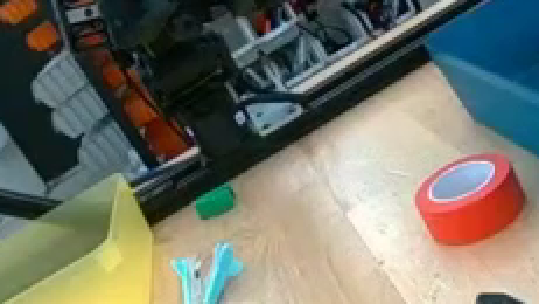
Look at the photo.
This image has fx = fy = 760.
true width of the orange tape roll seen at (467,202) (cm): 5.7
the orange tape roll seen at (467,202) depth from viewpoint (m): 0.428
